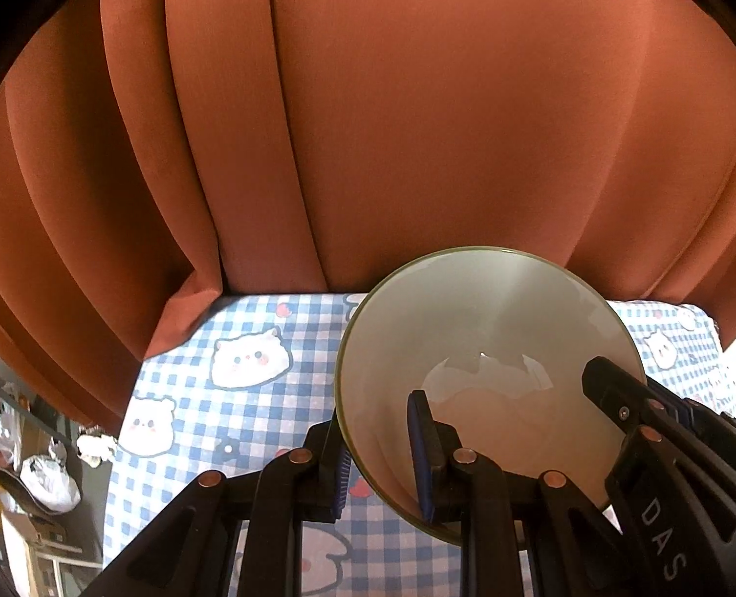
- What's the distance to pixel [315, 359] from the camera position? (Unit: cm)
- 34.5 cm.
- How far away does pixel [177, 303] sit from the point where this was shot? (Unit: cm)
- 34.2 cm.
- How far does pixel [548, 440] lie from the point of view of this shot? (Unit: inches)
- 4.3 in.
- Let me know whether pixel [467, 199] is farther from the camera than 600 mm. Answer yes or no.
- No.
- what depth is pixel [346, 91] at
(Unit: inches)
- 8.5 in.
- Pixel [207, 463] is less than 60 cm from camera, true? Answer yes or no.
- Yes.
